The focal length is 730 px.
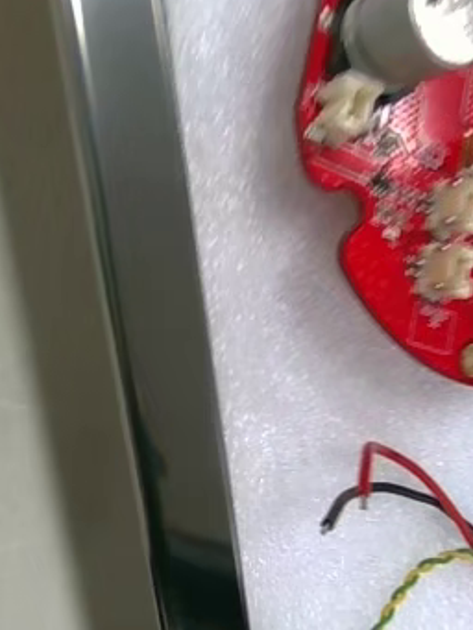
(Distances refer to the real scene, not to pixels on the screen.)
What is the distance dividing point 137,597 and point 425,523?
67mm

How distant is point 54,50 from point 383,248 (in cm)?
6.5

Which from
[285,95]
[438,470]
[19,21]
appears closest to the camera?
[19,21]

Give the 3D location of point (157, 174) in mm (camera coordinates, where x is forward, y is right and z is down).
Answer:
(106, -11, -20)

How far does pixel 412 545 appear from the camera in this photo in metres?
0.158

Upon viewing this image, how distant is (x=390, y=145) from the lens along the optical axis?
134 millimetres

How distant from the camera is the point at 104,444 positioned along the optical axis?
11.9 cm

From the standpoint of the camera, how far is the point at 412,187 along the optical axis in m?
0.137

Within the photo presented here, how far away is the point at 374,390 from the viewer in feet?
0.477

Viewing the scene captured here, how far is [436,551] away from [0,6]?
13.8 cm

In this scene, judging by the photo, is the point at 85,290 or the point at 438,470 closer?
the point at 85,290

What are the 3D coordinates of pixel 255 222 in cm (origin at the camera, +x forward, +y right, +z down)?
(12.7, 0.3, -1.6)

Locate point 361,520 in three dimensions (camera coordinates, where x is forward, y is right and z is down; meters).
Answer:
(0.150, 0.026, 0.043)

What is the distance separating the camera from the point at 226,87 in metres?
0.121

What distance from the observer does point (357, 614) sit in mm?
153

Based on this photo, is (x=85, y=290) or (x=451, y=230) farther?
(x=451, y=230)

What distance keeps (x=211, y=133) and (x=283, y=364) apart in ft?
0.141

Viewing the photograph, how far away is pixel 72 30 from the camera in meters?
0.098

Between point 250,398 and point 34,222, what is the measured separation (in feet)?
0.162

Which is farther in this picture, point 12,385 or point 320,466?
point 320,466

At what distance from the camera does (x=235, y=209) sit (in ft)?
0.410

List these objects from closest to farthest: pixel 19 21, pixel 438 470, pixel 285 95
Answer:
pixel 19 21
pixel 285 95
pixel 438 470

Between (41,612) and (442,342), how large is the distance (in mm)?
87
